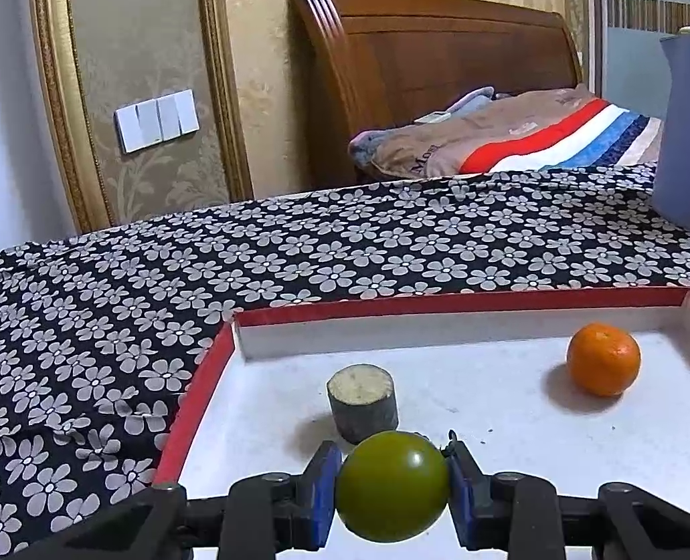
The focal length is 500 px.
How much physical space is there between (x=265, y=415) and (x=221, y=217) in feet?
1.221

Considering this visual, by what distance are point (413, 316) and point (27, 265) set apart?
1.646ft

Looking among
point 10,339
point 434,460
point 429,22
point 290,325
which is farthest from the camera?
point 429,22

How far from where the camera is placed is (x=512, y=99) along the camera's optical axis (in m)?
1.542

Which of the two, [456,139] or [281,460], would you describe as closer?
[281,460]

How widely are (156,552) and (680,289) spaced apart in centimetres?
34.4

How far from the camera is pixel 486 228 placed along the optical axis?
0.486 meters

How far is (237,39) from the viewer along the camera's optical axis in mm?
1056

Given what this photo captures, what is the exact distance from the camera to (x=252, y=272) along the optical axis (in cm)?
45.7

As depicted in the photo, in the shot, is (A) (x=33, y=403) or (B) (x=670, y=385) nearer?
(B) (x=670, y=385)

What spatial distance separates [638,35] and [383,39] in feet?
8.647

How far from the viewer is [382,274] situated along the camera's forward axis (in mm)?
420

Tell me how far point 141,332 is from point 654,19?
12.137ft

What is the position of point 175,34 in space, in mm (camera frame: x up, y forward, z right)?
(510, 904, -356)

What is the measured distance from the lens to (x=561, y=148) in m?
1.256

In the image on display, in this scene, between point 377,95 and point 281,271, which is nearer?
point 281,271

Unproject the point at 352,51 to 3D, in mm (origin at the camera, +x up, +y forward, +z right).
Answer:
(594, 1207, 8)

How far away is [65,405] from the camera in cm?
31.0

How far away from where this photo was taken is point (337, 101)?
1.180 m

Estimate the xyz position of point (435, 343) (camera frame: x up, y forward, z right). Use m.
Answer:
(-0.040, 0.313, 0.057)

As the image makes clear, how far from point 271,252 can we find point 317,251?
47 millimetres

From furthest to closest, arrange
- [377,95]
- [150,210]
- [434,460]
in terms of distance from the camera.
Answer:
1. [377,95]
2. [150,210]
3. [434,460]

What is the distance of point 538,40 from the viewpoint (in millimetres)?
1990
